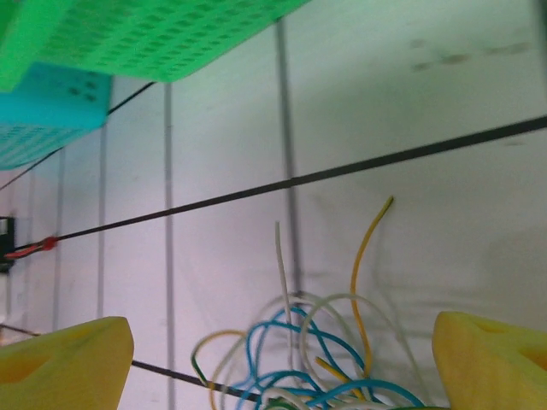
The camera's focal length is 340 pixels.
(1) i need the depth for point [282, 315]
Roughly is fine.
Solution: 155 millimetres
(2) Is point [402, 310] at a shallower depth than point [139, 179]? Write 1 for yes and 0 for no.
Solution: 1
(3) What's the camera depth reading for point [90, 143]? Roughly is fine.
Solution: 311 millimetres
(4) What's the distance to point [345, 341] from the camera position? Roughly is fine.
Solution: 134 millimetres
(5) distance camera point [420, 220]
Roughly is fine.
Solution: 119 millimetres
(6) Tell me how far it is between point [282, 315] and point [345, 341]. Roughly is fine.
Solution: 33 millimetres
